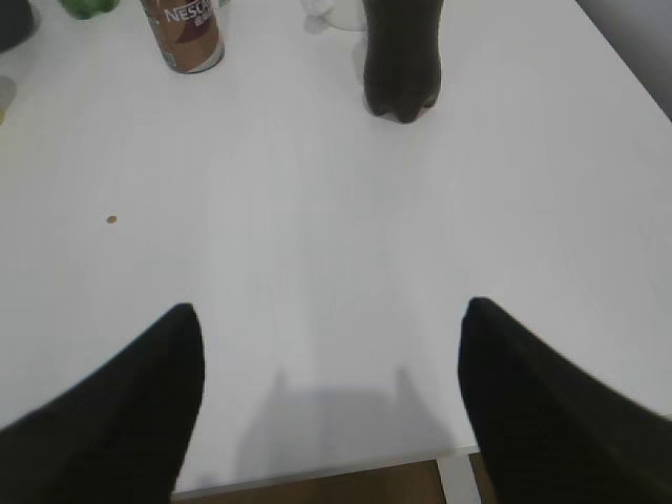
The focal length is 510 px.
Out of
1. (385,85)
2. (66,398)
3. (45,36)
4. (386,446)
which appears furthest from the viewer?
(45,36)

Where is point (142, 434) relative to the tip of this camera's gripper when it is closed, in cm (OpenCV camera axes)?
(-3.2, 0.9, -3.3)

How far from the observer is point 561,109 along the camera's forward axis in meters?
0.376

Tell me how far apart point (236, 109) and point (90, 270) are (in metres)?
0.164

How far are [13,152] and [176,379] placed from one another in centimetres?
36.7

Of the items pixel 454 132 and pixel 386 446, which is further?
pixel 454 132

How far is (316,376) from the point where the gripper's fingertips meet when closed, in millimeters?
152

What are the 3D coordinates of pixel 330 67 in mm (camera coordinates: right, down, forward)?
(-7, -137, 427)

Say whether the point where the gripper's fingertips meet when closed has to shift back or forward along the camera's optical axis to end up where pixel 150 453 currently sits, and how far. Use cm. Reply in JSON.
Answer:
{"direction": "back", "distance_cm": 3.0}

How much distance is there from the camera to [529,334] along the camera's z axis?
0.100 metres

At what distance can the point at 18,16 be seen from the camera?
1.592 ft

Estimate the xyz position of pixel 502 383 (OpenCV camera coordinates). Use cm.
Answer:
(3.0, 2.8, 9.5)

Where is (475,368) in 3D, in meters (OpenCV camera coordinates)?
(0.029, 0.029, 0.109)

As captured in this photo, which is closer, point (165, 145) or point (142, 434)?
point (142, 434)

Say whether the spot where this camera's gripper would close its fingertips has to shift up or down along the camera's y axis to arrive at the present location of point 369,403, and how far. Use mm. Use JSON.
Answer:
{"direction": "down", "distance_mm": 59}

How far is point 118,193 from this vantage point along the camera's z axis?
0.353 m

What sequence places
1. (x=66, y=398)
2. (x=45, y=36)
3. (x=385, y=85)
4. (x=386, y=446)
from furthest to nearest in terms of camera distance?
(x=45, y=36)
(x=385, y=85)
(x=386, y=446)
(x=66, y=398)

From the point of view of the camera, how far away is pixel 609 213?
1.039 ft

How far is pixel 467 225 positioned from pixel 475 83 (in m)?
0.142

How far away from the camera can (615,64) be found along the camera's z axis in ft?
1.329

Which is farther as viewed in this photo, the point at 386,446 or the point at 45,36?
the point at 45,36

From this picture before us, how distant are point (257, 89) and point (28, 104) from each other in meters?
0.189

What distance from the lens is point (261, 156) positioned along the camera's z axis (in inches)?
14.46

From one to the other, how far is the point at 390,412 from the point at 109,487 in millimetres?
192

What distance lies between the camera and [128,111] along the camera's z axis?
16.14 inches

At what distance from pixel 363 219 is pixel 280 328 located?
0.288 ft

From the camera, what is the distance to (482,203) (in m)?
0.327
